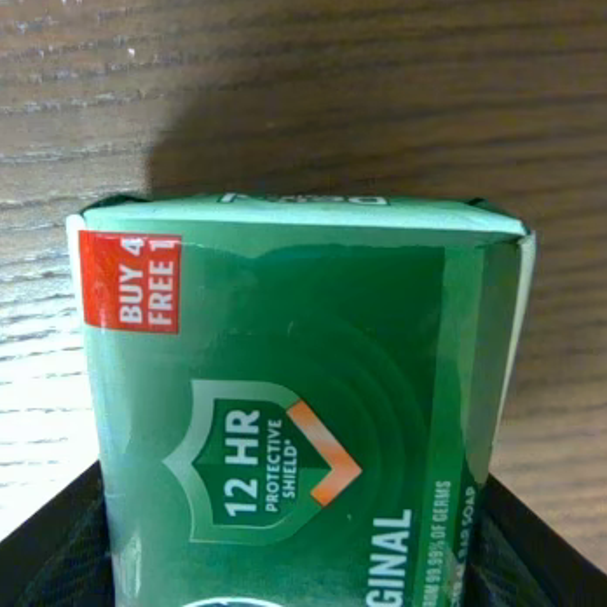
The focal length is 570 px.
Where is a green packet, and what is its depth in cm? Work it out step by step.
Location: (302, 320)
Opposite edges: (95, 400), (503, 400)
Size in pixels = 503 - 95 = 408 px
Real size ≈ 4.8 cm
Distance from the camera = focal length · real size / size in pixels = 570 · 4.8 / 408 = 6.7 cm
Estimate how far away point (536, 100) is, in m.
0.087
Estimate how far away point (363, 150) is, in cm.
8.9
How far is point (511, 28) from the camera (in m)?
0.084
